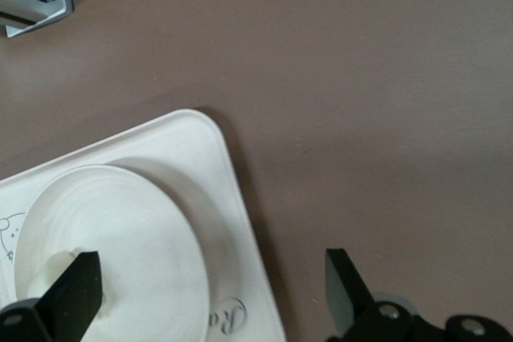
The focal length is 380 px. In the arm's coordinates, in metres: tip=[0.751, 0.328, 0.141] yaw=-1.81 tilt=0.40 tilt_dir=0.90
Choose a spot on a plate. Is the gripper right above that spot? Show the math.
Plate: at (103, 209)
Going straight down, the gripper lands at: (287, 202)
Gap right in the image: about -0.169 m
Gap up in the image: about -0.013 m
Image right, in the arm's axes = (cos(yaw), sin(yaw)) = (cos(-1.81), sin(-1.81)) = (-0.237, -0.972)
Image up, in the arm's axes = (-sin(yaw), cos(yaw)) = (0.972, -0.237)
Move = gap right * image right + gap up * image up = -0.169 * (-0.237, -0.972) + (-0.013) * (0.972, -0.237) = (0.027, 0.167) m
Goal = tip + move = (0.751, 0.328) + (0.027, 0.167) = (0.778, 0.495) m
Length of the move = sqrt(0.027^2 + 0.167^2) = 0.169 m
Lined up (within 0.02 m)? 0.169 >= 0.02, so no
